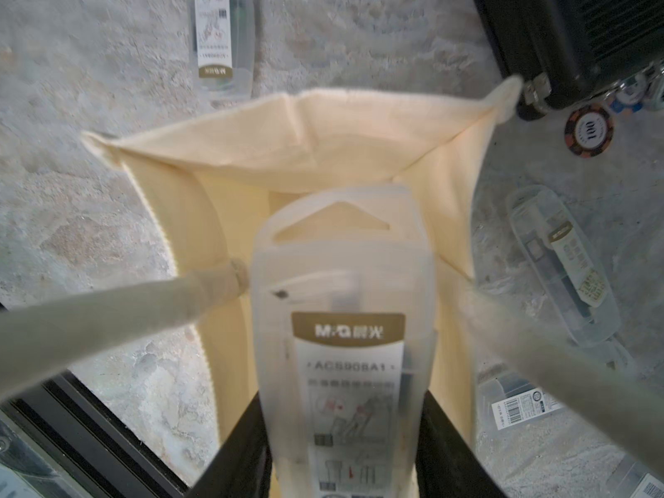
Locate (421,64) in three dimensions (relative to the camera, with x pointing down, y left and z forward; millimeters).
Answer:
(-139, -73, 224)

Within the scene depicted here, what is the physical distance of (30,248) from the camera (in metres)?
0.23

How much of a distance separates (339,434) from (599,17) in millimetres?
252

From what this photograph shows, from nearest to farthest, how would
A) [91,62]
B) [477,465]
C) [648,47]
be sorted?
[477,465]
[648,47]
[91,62]

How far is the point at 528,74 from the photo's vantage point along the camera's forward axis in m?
0.20

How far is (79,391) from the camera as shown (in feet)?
0.80

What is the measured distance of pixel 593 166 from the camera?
9.34 inches

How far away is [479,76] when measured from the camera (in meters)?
0.23

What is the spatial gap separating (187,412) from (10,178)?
0.23 meters

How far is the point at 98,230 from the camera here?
9.12 inches

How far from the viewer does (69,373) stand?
0.24m

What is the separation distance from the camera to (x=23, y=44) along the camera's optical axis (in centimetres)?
21.7

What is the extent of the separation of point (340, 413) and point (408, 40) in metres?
0.25

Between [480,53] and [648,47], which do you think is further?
[480,53]

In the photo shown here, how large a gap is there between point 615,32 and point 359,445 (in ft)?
0.83

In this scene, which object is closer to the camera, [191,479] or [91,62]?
[91,62]

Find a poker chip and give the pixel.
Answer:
(588,129)

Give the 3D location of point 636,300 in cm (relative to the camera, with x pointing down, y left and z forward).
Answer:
(4.4, -28.3, 25.3)

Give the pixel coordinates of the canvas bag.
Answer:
(323, 142)
